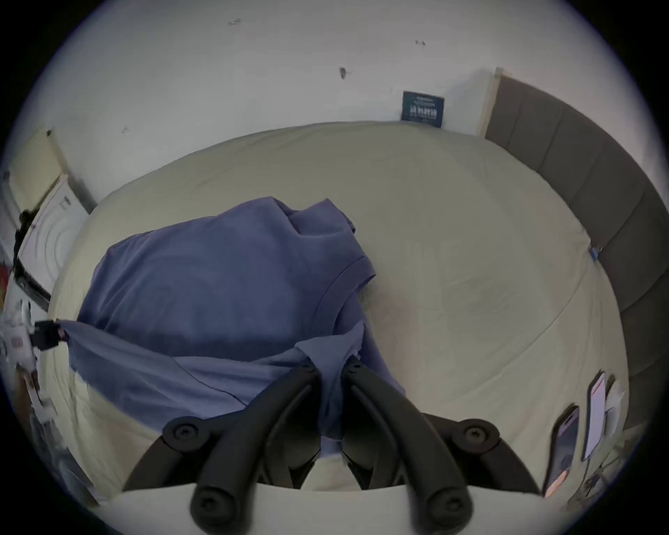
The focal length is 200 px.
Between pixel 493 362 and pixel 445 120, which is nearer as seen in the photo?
pixel 493 362

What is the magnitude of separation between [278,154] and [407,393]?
0.506m

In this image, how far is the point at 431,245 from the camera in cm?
23.0

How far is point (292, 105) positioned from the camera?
1.756ft

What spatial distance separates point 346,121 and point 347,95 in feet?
0.353

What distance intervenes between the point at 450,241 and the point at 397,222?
7.7cm

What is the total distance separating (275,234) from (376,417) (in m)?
0.179

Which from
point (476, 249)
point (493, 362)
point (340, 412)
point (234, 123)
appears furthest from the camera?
point (234, 123)

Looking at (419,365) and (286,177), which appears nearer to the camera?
(419,365)

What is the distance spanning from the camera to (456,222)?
0.825 feet

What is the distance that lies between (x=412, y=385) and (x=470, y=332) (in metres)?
0.083

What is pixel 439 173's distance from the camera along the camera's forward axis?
329mm

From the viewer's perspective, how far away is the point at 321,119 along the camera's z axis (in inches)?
23.34

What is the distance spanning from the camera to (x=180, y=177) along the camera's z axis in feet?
1.417

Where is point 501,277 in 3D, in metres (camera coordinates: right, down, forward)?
(0.216, 0.012, 0.196)

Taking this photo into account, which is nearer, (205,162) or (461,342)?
(461,342)

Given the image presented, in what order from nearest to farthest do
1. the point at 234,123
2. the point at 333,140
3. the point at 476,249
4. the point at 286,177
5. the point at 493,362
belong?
1. the point at 493,362
2. the point at 476,249
3. the point at 286,177
4. the point at 333,140
5. the point at 234,123

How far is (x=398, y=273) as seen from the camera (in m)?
0.211

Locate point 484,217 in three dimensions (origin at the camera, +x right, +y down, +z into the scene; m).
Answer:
(0.244, -0.082, 0.254)

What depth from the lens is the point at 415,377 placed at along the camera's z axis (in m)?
0.152

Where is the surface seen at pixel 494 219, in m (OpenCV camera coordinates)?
(0.265, -0.079, 0.250)

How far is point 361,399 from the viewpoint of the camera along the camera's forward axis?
0.064m

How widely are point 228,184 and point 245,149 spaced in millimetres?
212
